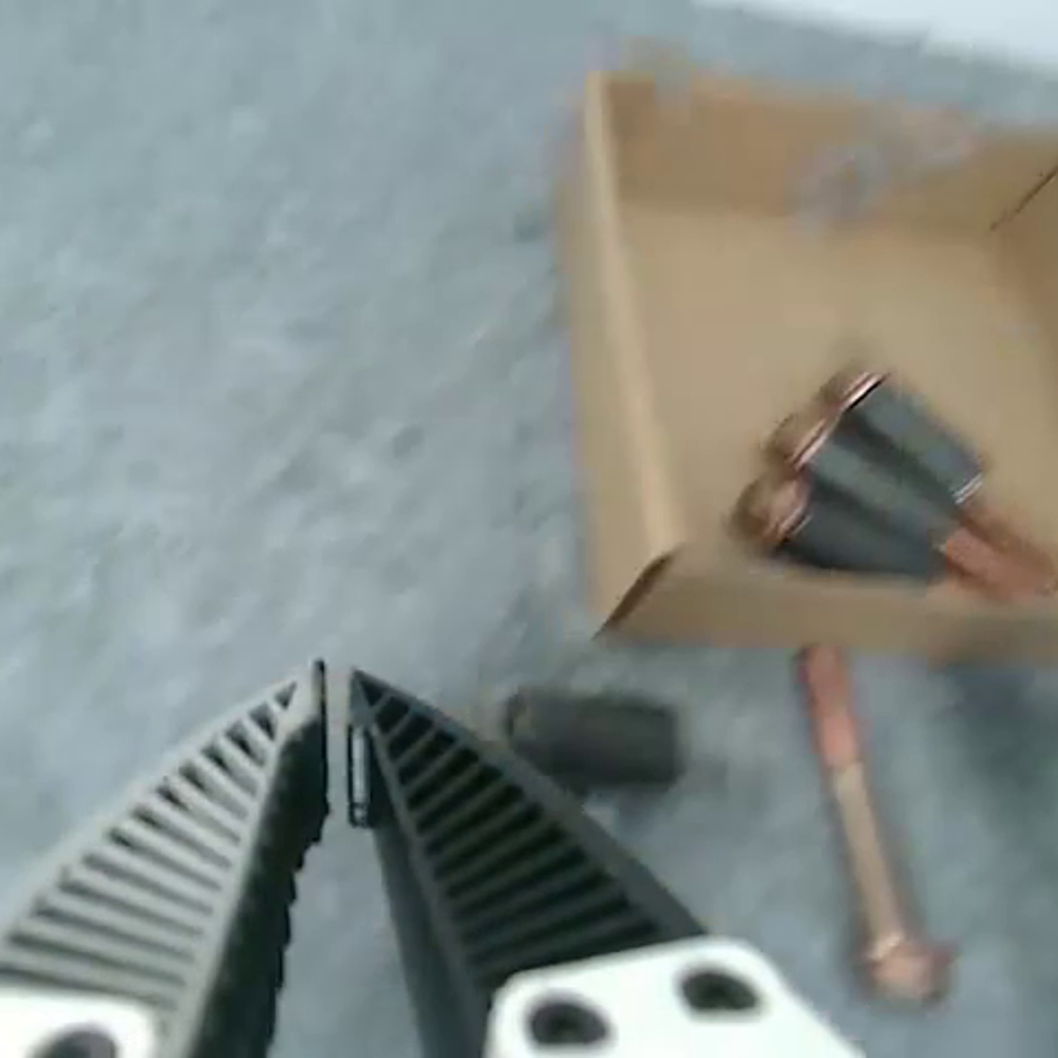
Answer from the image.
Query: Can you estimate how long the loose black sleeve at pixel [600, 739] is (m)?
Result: 0.030m
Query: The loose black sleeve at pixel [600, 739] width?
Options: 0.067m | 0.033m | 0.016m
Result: 0.016m
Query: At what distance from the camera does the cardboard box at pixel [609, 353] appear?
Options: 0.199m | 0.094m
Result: 0.199m
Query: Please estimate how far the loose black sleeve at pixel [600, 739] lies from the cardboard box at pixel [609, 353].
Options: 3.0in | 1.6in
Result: 3.0in
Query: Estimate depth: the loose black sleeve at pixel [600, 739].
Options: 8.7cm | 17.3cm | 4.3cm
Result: 17.3cm
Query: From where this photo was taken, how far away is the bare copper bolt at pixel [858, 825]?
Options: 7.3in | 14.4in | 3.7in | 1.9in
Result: 7.3in
